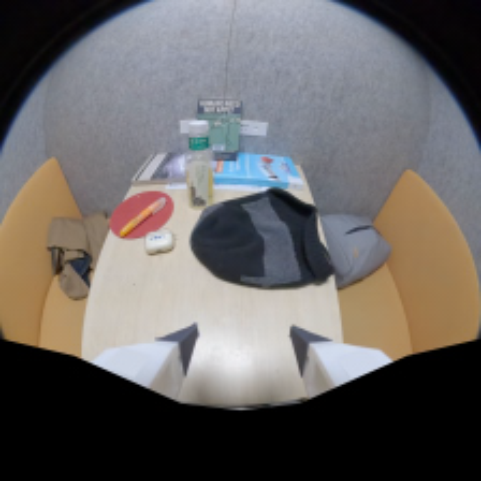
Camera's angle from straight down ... 42 deg
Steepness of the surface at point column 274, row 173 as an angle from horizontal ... 2 deg
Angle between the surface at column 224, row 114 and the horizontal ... 75 deg
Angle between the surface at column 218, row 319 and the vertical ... 90 deg
